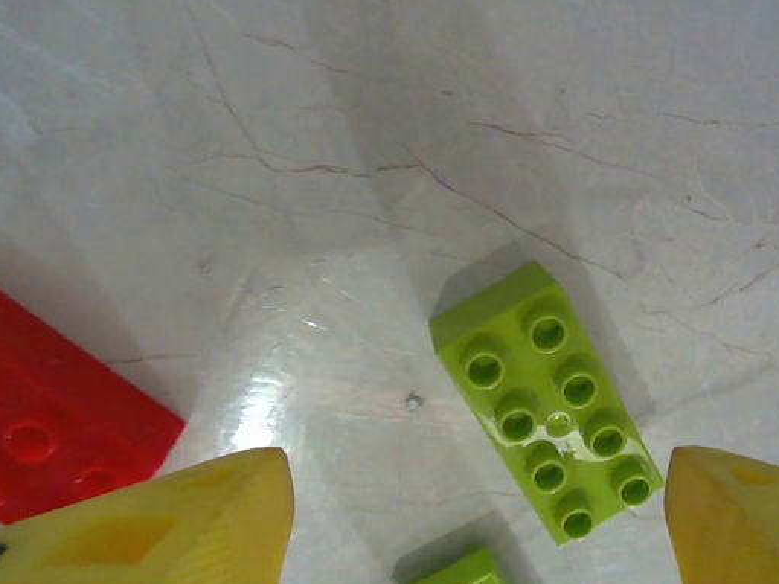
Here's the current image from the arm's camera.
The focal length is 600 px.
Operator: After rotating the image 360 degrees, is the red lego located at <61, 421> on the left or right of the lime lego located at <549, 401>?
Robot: Left
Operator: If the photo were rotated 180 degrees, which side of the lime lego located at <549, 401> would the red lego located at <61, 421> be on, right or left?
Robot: Right
